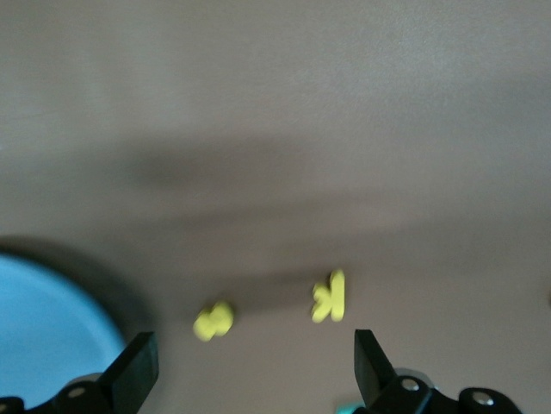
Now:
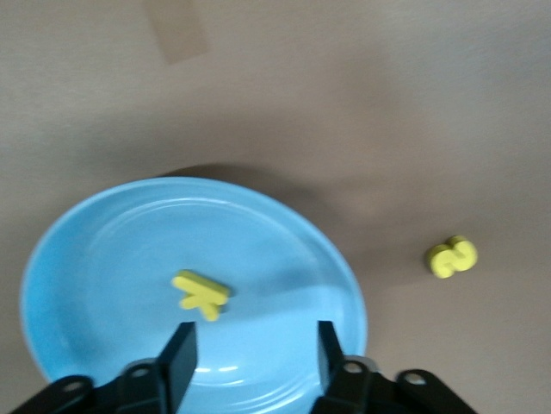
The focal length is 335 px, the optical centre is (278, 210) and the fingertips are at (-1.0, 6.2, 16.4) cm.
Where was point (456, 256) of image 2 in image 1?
[212, 322]
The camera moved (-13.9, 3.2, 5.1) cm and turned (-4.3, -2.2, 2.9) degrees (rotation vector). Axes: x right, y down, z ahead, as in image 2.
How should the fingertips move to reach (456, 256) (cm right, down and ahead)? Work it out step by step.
Match in image 1: (212, 322)
Lens distortion: small
Corrected for the turn = (212, 322) rotated by (4.3, 2.2, -2.9) degrees = (232, 297)
Shift in x = 232 - 456 = -224 px
Pixels from centre = 232 - 278 = -46 px
Depth = (focal length * move right - pixels from centre * move ahead) / shift = (335 * (-13.9) - (-46) * 5.1) / (-224) = (-4656.5 - (-234.6)) / (-224) = -4421.9 / (-224) = 19.7 cm
Right of the camera = (x - centre x) * depth / focal length = (456 - 278) * 19.7 / 335 = 10.5 cm
Down from the camera = (y - centre y) * depth / focal length = (256 - 210) * 19.7 / 335 = 2.7 cm
Offset = (right, down, depth) - fingertips = (10.5, 2.7, 19.7) - (-1.0, 6.2, 16.4) = (11.5, -3.5, 3.3) cm
Between the fingers? no
